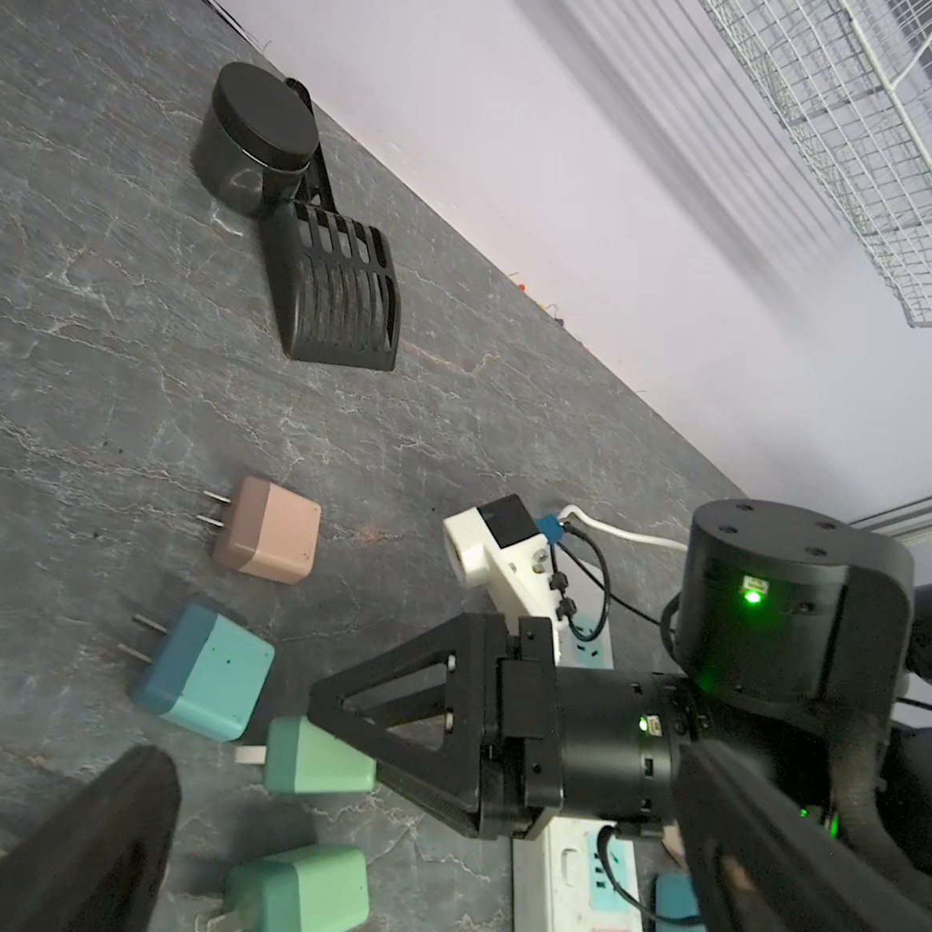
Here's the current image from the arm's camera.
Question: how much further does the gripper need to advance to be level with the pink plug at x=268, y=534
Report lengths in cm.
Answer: Roughly 16.0 centimeters ahead of the tips.

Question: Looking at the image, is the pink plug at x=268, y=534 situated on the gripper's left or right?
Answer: I'm going with left.

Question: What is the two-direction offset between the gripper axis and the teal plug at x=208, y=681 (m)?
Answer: Go 0.086 meters left and 0.086 meters down.

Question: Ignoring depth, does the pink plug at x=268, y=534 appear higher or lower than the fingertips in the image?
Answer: The pink plug at x=268, y=534 is higher in the image.

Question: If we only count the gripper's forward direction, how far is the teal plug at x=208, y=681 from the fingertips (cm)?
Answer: I'd say 10.0 centimeters.

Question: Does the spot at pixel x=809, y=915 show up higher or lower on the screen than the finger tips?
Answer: The spot at pixel x=809, y=915 is lower in the photo.

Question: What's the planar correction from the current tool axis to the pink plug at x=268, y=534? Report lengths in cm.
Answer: Go 7.2 centimeters left and 5.7 centimeters down.

